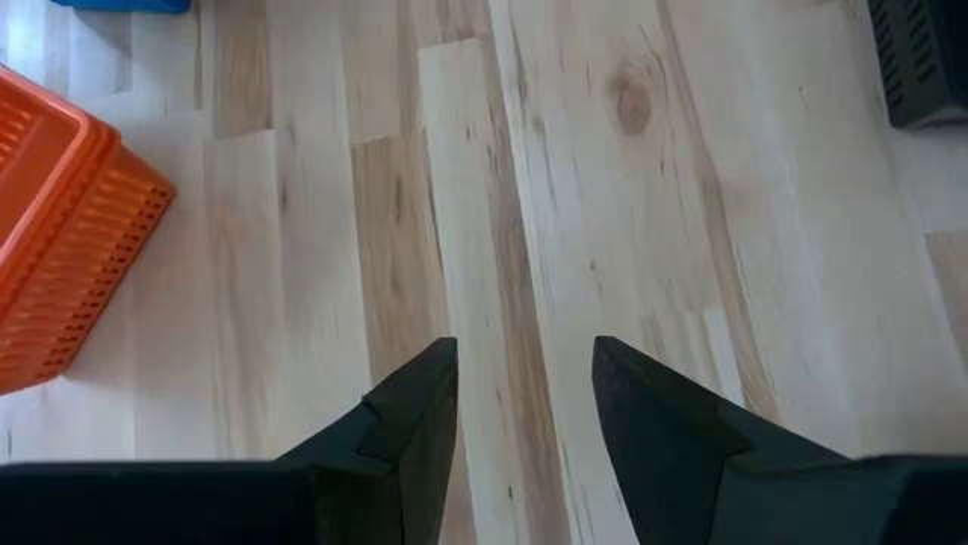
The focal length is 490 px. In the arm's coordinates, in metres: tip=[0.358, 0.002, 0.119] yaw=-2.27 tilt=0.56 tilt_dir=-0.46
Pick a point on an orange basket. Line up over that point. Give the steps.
Orange basket: pixel (62, 241)
Where the gripper would land: (551, 369)
Offset right in the picture ≈ -0.227 m
Offset up in the picture ≈ 0.060 m
Picture right, in the arm's axes = (cos(yaw), sin(yaw)) = (cos(-2.27), sin(-2.27)) = (-0.644, -0.765)
Picture up, in the arm's axes = (-sin(yaw), cos(yaw)) = (0.765, -0.644)
Move = offset right × picture right + offset up × picture up = -0.227 × (-0.644, -0.765) + 0.060 × (0.765, -0.644) = (0.192, 0.135) m
Target = tip + move = (0.358, 0.002) + (0.192, 0.135) = (0.550, 0.137) m
Length of the move = √(0.192² + 0.135²) = 0.235 m
Already lined up (within 0.02 m)? 0.235 ≥ 0.02, so no
